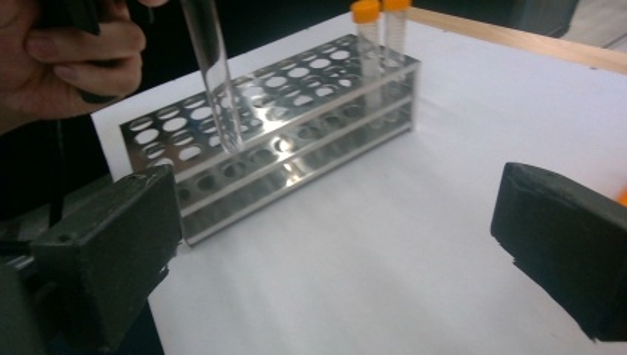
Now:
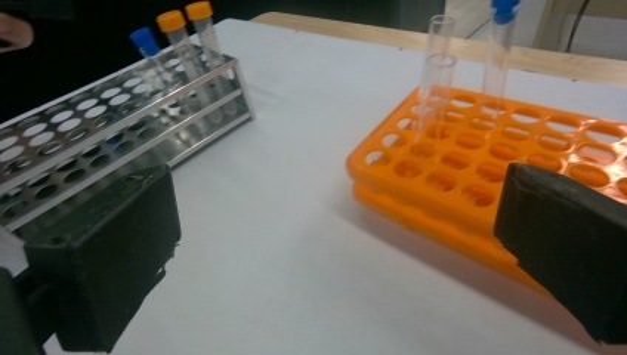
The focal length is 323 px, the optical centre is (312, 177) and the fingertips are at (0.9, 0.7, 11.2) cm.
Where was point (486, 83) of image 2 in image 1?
out of view
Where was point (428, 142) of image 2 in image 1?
out of view
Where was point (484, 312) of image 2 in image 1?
out of view
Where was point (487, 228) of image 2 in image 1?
out of view
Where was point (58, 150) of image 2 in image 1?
[226, 142]
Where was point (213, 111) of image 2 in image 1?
[377, 118]
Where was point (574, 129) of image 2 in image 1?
out of view
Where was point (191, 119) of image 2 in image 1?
[355, 124]
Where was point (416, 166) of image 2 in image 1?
out of view
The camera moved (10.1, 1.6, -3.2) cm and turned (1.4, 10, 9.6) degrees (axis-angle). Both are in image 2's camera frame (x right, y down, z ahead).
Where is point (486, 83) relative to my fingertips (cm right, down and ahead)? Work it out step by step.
Same point in image 1: out of view, so can't triangulate
Estimated depth ≈ 23.1 cm
Right of the camera = (x − centre x) × depth ÷ focal length = (486 − 312) × 23.1 ÷ 323 = 12.4 cm
Down from the camera = (y − centre y) × depth ÷ focal length = (83 − 177) × 23.1 ÷ 323 = -6.7 cm
Offset = (right, down, depth) − fingertips = (12.4, -6.7, 23.1) − (0.9, 0.7, 11.2) = (11.5, -7.4, 11.9) cm
Between the fingers? no
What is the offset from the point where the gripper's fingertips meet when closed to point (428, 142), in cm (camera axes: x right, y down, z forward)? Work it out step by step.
Same point in image 1: out of view, so can't triangulate
Estimated depth ≈ 22.5 cm
Right of the camera = (x − centre x) × depth ÷ focal length = (428 − 312) × 22.5 ÷ 323 = 8.1 cm
Down from the camera = (y − centre y) × depth ÷ focal length = (142 − 177) × 22.5 ÷ 323 = -2.4 cm
Offset = (right, down, depth) − fingertips = (8.1, -2.4, 22.5) − (0.9, 0.7, 11.2) = (7.2, -3.1, 11.3) cm
Between the fingers? no
